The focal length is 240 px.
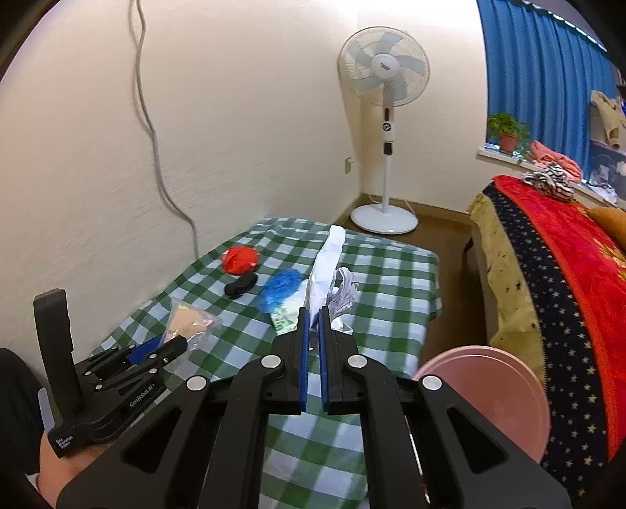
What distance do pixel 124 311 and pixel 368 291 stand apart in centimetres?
45.9

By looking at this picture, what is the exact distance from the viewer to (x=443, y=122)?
1074 mm

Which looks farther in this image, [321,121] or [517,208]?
[321,121]

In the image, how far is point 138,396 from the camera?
11.2 centimetres

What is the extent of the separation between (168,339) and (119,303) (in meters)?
0.25

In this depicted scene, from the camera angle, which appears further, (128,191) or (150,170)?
(150,170)

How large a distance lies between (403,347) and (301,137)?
0.75 m

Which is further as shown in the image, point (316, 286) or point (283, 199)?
point (283, 199)

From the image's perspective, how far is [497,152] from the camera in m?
1.04

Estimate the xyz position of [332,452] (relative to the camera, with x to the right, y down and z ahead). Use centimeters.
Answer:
(2.1, 20.4, 19.1)

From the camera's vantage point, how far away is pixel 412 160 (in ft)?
4.21

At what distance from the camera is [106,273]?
11.94 inches

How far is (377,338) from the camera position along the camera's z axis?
322mm

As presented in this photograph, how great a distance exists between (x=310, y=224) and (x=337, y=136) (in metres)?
0.67

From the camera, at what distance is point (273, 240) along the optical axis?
22.48 inches

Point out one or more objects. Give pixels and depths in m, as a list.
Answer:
- crumpled white paper [326, 266]: 0.159 m
- white standing fan [385, 117]: 1.040 m

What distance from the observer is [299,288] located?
389mm

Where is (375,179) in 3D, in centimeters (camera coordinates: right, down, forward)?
(40.6, -50.5, 147.0)
